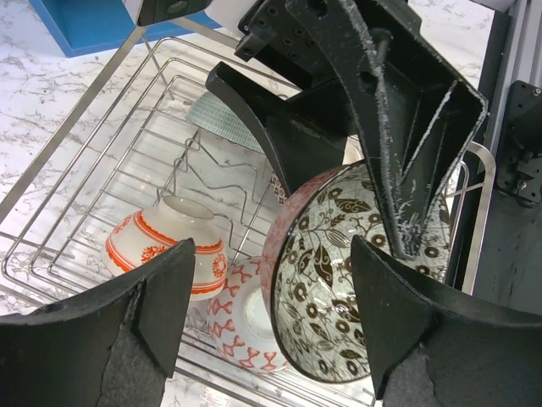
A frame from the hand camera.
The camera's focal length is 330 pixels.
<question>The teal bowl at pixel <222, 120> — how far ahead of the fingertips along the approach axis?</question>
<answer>17 cm ahead.</answer>
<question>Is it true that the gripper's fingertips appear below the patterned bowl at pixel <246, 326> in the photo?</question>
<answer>No.</answer>
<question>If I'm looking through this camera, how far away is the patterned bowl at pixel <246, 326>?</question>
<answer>Around 29 cm.</answer>
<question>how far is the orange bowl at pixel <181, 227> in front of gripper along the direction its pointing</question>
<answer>About 8 cm, forward only.</answer>
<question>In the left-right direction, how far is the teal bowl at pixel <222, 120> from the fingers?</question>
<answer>From here, 5 cm to the left.</answer>
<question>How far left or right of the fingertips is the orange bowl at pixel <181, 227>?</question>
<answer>Looks like 8 cm to the left.</answer>
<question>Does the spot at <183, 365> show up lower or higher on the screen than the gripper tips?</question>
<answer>The spot at <183, 365> is lower in the picture.</answer>
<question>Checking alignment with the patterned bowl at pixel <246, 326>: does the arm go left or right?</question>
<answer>My answer: left.</answer>
